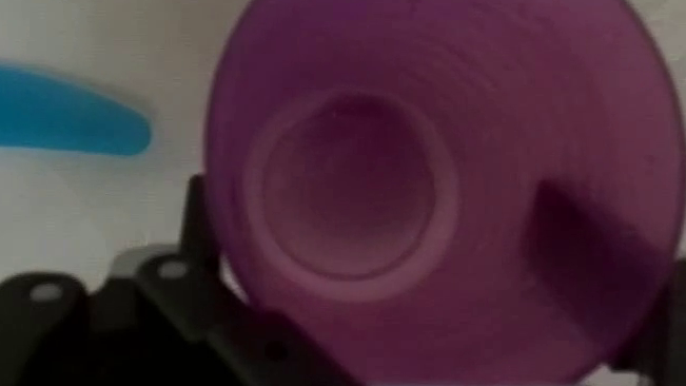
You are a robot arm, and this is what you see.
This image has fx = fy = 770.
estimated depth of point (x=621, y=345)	14.0 centimeters
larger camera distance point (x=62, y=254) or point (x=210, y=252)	Point (x=62, y=254)
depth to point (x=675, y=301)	11.9 centimeters
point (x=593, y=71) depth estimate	15.2 centimeters
